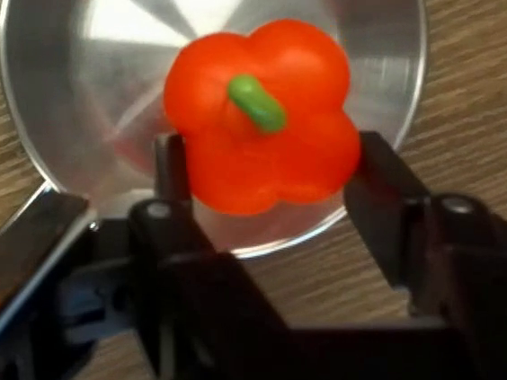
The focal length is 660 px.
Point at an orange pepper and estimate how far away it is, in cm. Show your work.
Location: (259, 84)
Endpoints: (246, 37), (280, 199)
Apparent size = sqrt((280 - 246)^2 + (199 - 37)^2) = 166 px
True size ≈ 3.9 cm
Distance from the camera = focal length * true size / apparent size = 660 * 3.9 / 166 = 15.5 cm
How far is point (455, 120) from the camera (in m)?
0.235
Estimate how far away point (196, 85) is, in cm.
15.3
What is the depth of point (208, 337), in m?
0.086
